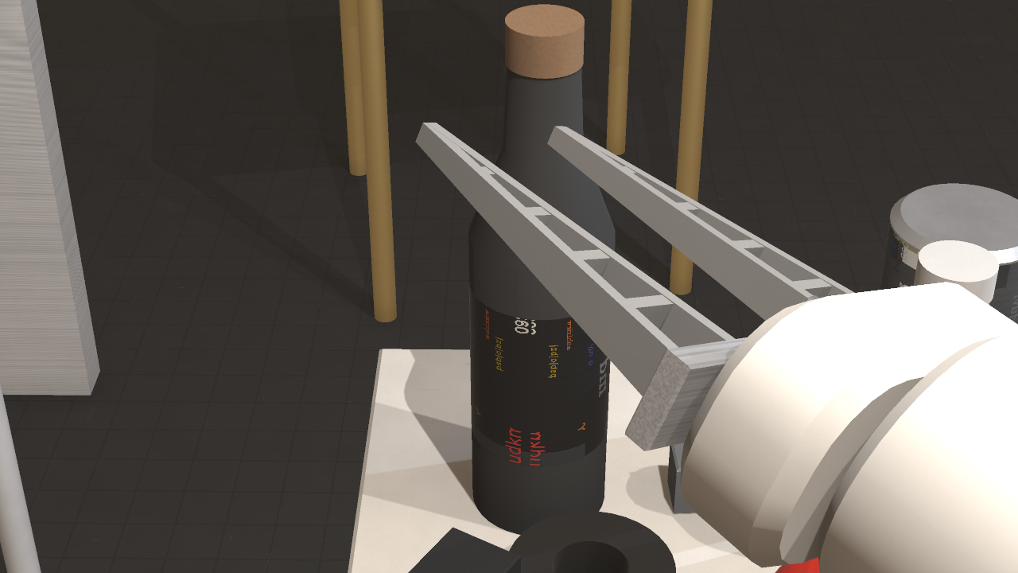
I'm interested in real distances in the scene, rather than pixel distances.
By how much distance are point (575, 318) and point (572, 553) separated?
38.5cm

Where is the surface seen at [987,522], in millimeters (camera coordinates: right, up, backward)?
(78, -38, -259)

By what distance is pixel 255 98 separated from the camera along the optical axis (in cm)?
251.5

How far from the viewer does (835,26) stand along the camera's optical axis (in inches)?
108.09

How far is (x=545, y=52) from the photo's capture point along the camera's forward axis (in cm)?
59.2

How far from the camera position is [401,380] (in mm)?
799

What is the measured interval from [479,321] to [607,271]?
0.34 meters

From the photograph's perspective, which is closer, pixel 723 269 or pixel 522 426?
pixel 723 269

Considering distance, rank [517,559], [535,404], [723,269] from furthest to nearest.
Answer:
[535,404] > [517,559] > [723,269]

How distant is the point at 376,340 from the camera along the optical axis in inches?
77.07

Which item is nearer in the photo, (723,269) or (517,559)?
(723,269)

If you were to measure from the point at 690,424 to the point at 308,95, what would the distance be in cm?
229.1

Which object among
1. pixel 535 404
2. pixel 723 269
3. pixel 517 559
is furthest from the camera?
pixel 535 404

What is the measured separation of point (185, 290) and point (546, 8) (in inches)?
59.32

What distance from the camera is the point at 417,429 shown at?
766 mm

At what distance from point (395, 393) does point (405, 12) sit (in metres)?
2.08

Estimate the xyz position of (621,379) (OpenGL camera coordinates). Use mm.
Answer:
(56, -46, -799)

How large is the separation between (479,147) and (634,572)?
175.4 cm

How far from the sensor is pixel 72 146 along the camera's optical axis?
237.9 cm

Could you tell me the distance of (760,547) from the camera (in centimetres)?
27.7

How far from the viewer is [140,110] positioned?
2480 mm

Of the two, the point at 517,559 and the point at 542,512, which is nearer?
the point at 517,559

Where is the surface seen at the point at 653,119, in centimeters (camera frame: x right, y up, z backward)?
(22.2, 25.6, -245.2)
